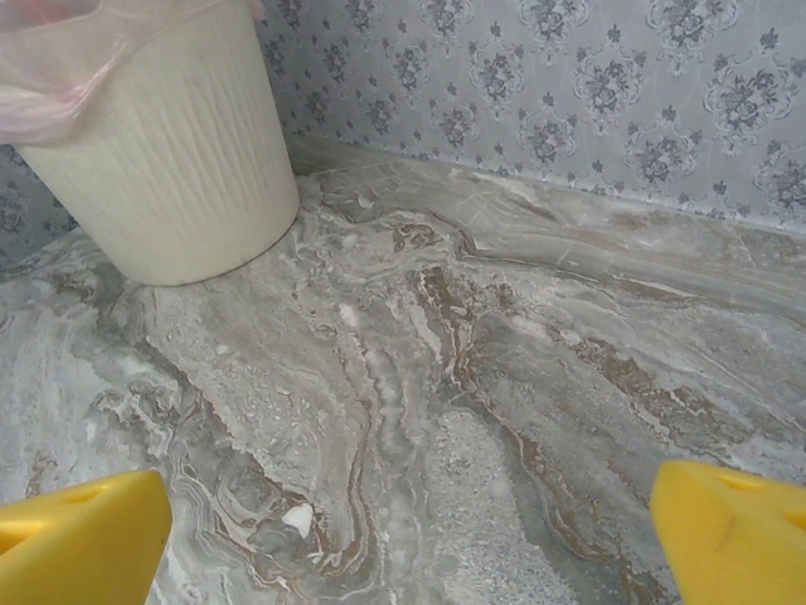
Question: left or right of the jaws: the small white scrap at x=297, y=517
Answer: left

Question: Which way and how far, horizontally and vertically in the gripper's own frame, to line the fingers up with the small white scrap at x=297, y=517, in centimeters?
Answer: 6.8 centimeters left / 18.3 centimeters down

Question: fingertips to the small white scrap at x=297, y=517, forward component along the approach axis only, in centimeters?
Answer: approximately 15.4 centimeters

